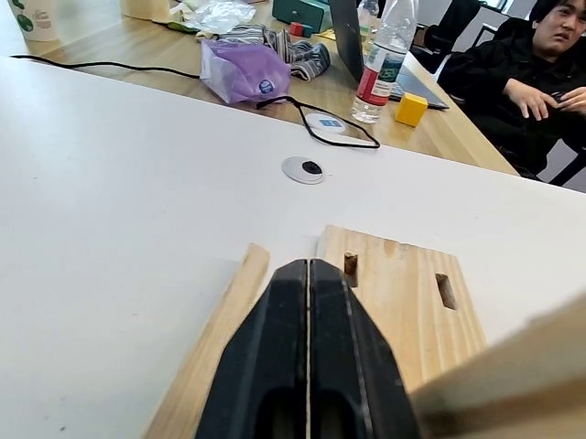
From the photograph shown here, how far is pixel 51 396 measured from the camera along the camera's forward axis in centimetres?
15.0

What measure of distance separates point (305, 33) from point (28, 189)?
1007 mm

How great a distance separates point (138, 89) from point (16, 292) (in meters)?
0.329

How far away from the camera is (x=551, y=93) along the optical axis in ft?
3.269

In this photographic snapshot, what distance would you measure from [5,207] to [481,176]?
1.997 ft

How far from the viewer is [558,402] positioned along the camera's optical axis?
0.263ft

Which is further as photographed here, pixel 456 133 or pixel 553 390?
pixel 456 133

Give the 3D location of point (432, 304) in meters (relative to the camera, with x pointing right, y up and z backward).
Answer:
(0.107, -0.051, -0.229)

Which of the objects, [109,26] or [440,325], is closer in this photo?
[440,325]

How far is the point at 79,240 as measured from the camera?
0.217 m

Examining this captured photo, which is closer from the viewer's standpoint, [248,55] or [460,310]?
[460,310]

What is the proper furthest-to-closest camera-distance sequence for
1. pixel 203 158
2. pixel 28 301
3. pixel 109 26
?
pixel 109 26, pixel 203 158, pixel 28 301

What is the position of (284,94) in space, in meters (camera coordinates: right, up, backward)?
(-0.034, 0.273, -0.514)

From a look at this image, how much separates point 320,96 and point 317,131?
0.671ft

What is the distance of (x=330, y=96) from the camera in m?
0.606

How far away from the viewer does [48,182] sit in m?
0.249

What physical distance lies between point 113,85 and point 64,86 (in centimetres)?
5.7

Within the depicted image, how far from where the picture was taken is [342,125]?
1.624ft

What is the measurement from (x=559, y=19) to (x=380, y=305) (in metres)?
1.385

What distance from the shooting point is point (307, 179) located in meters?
0.350

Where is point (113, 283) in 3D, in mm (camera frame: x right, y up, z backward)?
(-135, -30, -199)

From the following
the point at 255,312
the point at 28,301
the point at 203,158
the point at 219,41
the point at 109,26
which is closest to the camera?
the point at 255,312

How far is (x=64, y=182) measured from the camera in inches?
9.99
